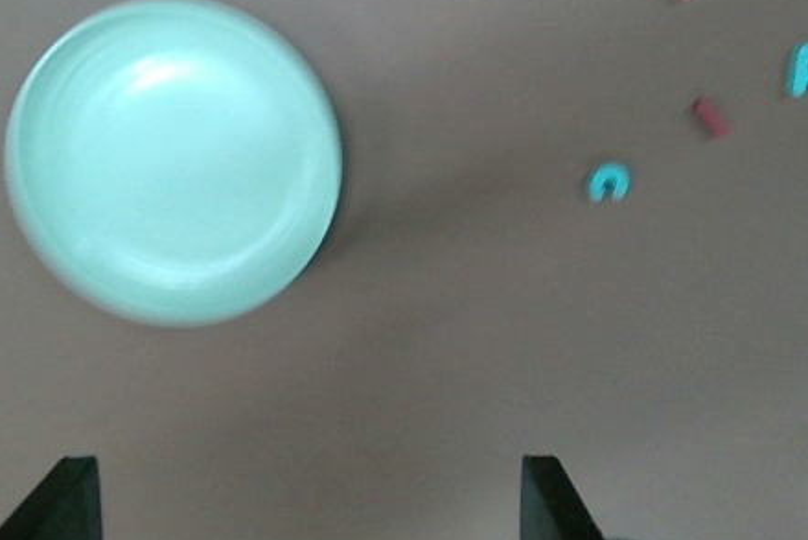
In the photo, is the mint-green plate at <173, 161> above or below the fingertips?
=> The mint-green plate at <173, 161> appears above the fingertips in the photo.
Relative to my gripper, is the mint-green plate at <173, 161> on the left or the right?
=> That's left.
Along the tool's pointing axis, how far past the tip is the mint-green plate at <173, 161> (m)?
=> Looks like 0.288 meters.
